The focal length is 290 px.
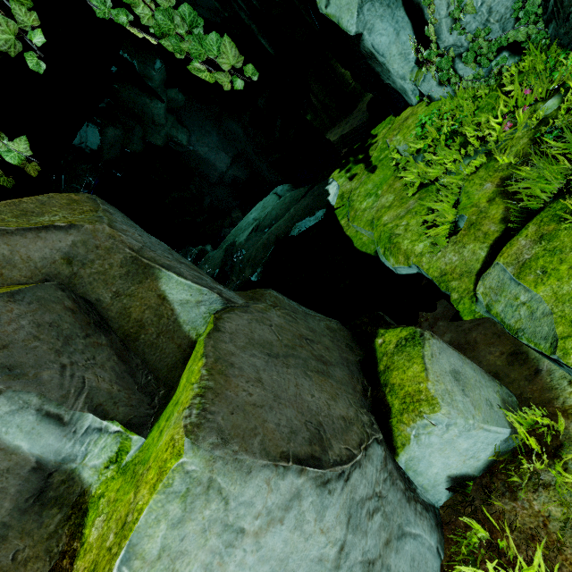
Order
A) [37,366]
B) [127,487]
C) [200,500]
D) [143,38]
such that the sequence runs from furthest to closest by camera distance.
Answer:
1. [143,38]
2. [37,366]
3. [127,487]
4. [200,500]

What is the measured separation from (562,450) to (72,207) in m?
4.69

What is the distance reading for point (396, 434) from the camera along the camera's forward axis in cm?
229

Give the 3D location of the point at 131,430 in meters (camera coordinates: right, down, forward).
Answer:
(-0.84, 0.79, 1.56)

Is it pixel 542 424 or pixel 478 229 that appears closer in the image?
pixel 542 424

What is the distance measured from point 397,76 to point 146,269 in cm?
645

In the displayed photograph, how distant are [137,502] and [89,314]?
1.39 meters

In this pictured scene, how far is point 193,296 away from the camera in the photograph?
246 cm

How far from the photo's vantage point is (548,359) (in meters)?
2.50

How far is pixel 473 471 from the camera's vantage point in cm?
244

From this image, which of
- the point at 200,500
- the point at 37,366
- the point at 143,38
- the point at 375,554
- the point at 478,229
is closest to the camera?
the point at 200,500

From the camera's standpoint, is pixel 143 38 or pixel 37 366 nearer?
pixel 37 366

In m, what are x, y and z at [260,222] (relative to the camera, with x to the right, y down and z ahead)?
(-1.24, -3.11, 13.91)

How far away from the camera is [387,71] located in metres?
6.02

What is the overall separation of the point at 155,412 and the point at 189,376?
0.36 meters

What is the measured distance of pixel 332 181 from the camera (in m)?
9.80

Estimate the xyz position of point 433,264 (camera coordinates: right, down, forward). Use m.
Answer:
(2.23, -0.33, 4.32)

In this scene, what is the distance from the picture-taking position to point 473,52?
4.42m

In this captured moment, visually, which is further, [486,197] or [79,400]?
[486,197]

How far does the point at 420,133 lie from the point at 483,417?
506 centimetres

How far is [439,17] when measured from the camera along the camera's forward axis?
4.25m

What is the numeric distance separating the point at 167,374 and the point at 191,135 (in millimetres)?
22254

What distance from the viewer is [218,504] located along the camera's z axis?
1211mm
